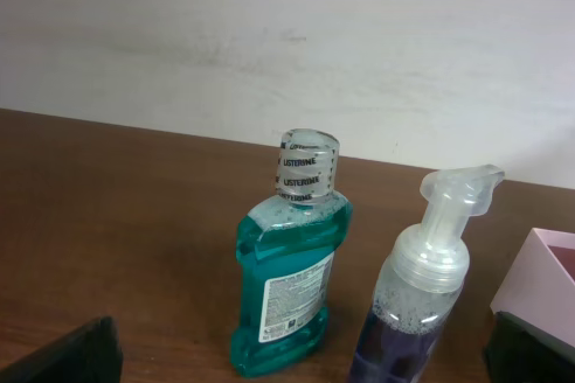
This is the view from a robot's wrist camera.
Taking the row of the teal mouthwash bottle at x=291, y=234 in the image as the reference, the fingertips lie below it.
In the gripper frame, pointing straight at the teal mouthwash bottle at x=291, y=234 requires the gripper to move down.
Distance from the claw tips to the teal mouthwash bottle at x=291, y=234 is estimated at 111 mm.
